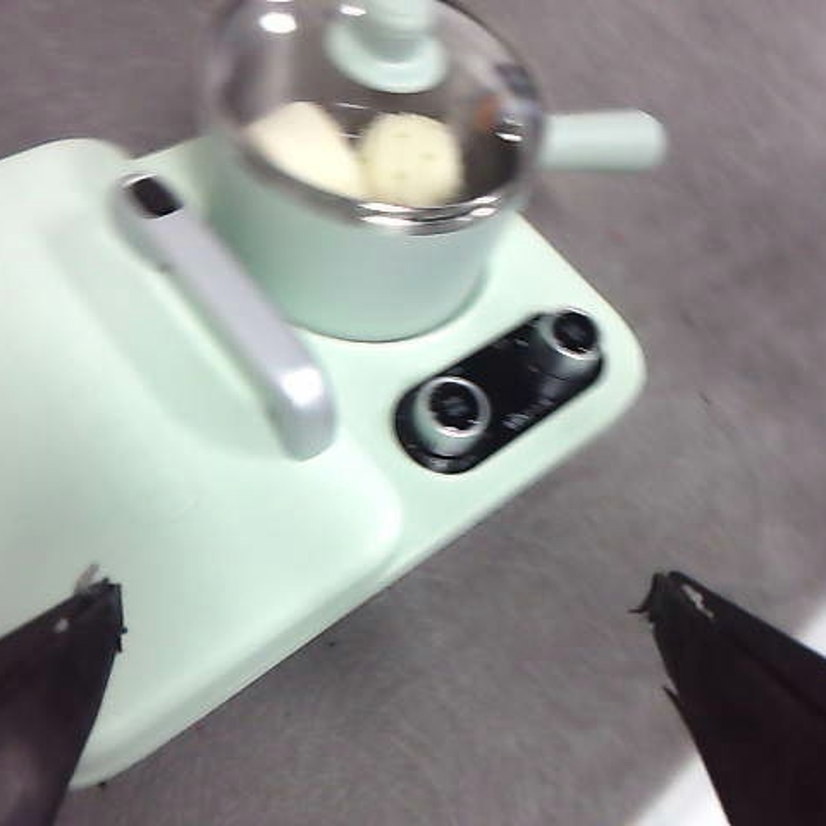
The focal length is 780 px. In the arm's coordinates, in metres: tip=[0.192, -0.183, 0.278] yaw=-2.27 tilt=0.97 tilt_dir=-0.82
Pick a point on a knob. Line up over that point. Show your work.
Knob: pixel (451, 412)
Spot straight below the gripper: (292, 822)
Error right in the image ≈ 0.057 m
Error up in the image ≈ 0.159 m
Image right, in the arm's axes = (cos(yaw), sin(yaw)) = (cos(-2.27), sin(-2.27)) = (-0.644, -0.765)
Image up, in the arm's axes = (-sin(yaw), cos(yaw)) = (0.765, -0.644)
Move = error right · image right + error up · image up = 0.057 · (-0.644, -0.765) + 0.159 · (0.765, -0.644) = (0.085, -0.146) m
Goal = tip + move = (0.192, -0.183) + (0.085, -0.146) = (0.277, -0.329) m
Length of the move = √(0.085² + (-0.146)²) = 0.169 m
Lined up before moving (within 0.02 m)? 0.169 ≥ 0.02, so no
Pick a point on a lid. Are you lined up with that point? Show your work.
Lid: pixel (405, 129)
Spot straight below the gripper: (292, 822)
Error right in the image ≈ 0.023 m
Error up in the image ≈ 0.257 m
Image right, in the arm's axes = (cos(yaw), sin(yaw)) = (cos(-2.27), sin(-2.27)) = (-0.644, -0.765)
Image up, in the arm's axes = (-sin(yaw), cos(yaw)) = (0.765, -0.644)
Move = error right · image right + error up · image up = 0.023 · (-0.644, -0.765) + 0.257 · (0.765, -0.644) = (0.182, -0.183) m
Goal = tip + move = (0.192, -0.183) + (0.182, -0.183) = (0.374, -0.366) m
Length of the move = √(0.182² + (-0.183)²) = 0.258 m
Lined up (within 0.02 m)? 0.258 ≥ 0.02, so no
